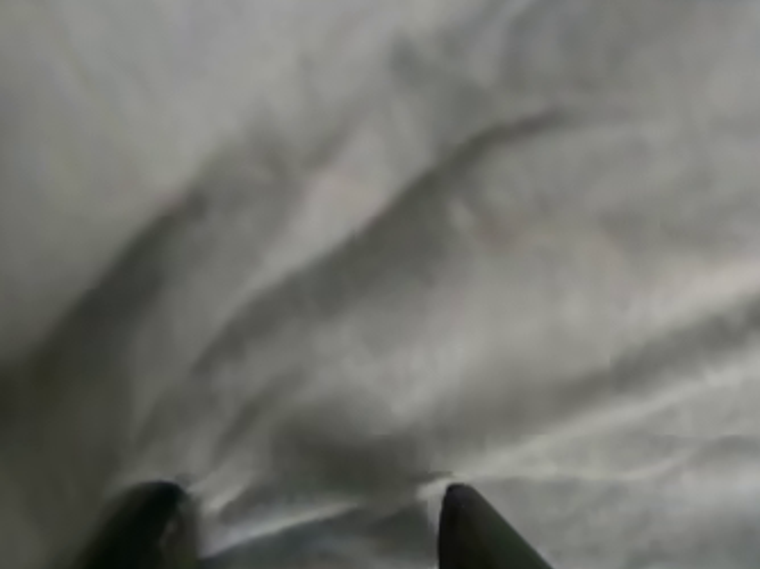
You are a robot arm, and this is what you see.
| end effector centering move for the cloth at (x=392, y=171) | Right by 0.01 m / up by 0.04 m |
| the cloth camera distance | 0.10 m |
